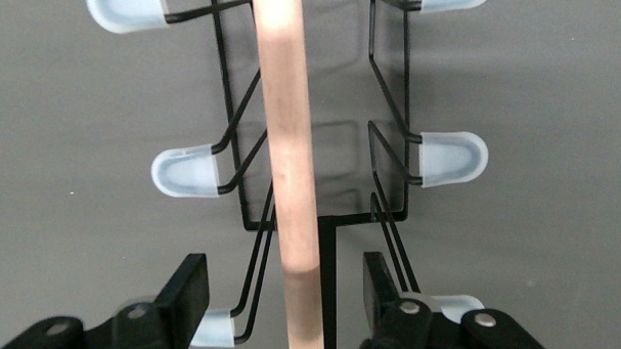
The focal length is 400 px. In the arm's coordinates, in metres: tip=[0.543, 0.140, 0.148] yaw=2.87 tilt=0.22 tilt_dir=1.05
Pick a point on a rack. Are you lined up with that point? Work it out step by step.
Rack: pixel (384, 73)
Going straight down, the gripper lands at: (286, 288)
Gap right in the image ~ 0.056 m
Gap up in the image ~ 0.066 m
Image right, in the arm's axes = (cos(yaw), sin(yaw)) = (cos(2.87), sin(2.87)) = (-0.963, 0.268)
Image up, in the arm's axes = (-sin(yaw), cos(yaw)) = (-0.268, -0.963)
Move = gap right * image right + gap up * image up = 0.056 * (-0.963, 0.268) + 0.066 * (-0.268, -0.963) = (-0.072, -0.049) m
New position = tip + move = (0.543, 0.140) + (-0.072, -0.049) = (0.471, 0.091) m
Length of the move = sqrt((-0.072)**2 + (-0.049)**2) = 0.087 m
Lined up (within 0.02 m)? 0.087 >= 0.02, so no
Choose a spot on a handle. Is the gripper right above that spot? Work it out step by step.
Handle: pixel (291, 145)
Going straight down, the gripper lands at: (286, 288)
Gap right in the image ~ 0.007 m
Gap up in the image ~ 0.071 m
Image right, in the arm's axes = (cos(yaw), sin(yaw)) = (cos(2.87), sin(2.87)) = (-0.963, 0.268)
Image up, in the arm's axes = (-sin(yaw), cos(yaw)) = (-0.268, -0.963)
Move = gap right * image right + gap up * image up = 0.007 * (-0.963, 0.268) + 0.071 * (-0.268, -0.963) = (-0.026, -0.066) m
New position = tip + move = (0.543, 0.140) + (-0.026, -0.066) = (0.517, 0.074) m
Length of the move = sqrt((-0.026)**2 + (-0.066)**2) = 0.071 m
Lined up (within 0.02 m)? 0.071 >= 0.02, so no
